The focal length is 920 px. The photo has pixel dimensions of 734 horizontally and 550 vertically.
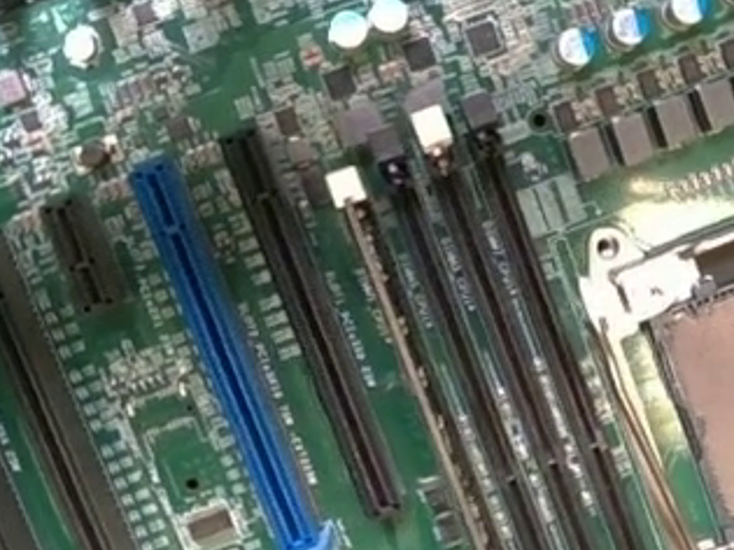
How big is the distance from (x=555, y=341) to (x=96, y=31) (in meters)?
0.124

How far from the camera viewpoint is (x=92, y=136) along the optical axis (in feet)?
0.685

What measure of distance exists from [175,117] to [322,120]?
33 mm

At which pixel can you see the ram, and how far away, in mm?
[401, 346], 210 mm

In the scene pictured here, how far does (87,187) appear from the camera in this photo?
21.0 cm

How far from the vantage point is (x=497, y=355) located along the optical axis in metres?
0.210

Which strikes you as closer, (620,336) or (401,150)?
(401,150)

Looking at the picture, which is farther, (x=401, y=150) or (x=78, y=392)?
(x=78, y=392)

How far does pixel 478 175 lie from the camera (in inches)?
8.19

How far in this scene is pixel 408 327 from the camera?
21.1cm

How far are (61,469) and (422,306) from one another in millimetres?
88

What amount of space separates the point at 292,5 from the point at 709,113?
97 mm

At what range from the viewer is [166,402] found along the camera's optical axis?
0.705 ft

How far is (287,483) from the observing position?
20.6cm

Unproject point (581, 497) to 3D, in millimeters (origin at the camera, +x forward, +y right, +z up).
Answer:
(215, 51, -52)

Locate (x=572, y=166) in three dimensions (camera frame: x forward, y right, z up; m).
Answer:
(0.207, 0.047, 0.025)

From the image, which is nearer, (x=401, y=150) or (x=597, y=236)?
(x=401, y=150)

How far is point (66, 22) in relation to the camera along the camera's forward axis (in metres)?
0.206
